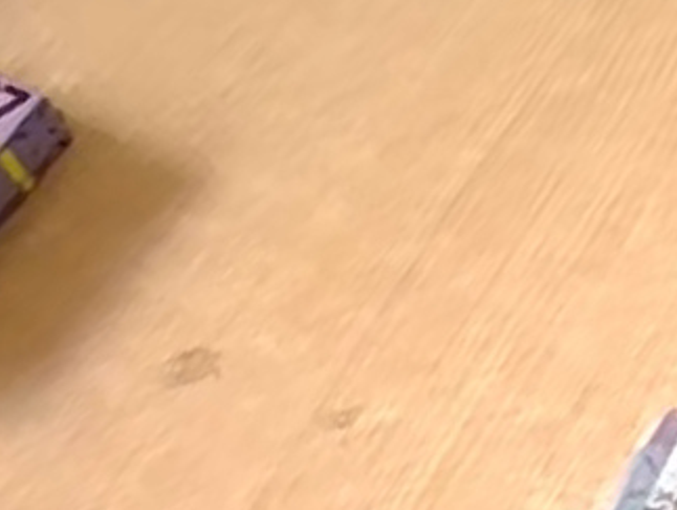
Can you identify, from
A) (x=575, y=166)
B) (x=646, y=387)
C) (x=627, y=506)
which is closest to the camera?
(x=627, y=506)

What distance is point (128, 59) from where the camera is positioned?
1.727 feet

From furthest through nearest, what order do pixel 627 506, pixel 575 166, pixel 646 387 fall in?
pixel 575 166 > pixel 646 387 > pixel 627 506

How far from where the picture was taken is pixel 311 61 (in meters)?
0.515

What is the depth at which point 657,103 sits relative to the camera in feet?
1.585

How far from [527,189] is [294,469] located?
13.0 cm

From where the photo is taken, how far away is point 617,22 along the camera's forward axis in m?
0.504

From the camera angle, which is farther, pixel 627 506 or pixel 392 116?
pixel 392 116

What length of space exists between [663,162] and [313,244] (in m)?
0.129

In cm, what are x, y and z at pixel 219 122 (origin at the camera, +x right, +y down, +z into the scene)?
(-4.3, -4.9, 50.7)

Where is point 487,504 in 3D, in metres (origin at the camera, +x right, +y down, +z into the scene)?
(0.047, 0.080, 0.419)

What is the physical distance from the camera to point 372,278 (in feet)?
1.527

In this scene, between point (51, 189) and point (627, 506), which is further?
point (51, 189)

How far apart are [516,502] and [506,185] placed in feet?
0.391

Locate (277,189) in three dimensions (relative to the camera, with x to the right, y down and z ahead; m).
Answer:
(-0.021, -0.023, 0.488)

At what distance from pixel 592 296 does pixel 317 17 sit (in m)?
0.162

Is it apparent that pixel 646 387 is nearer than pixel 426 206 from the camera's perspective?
Yes

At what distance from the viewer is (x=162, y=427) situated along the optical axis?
45.0cm

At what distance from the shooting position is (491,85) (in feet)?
1.637

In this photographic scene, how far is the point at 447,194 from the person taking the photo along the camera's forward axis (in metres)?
0.479

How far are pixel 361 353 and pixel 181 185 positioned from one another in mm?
97

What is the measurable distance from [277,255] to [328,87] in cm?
7.4

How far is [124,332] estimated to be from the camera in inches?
18.46
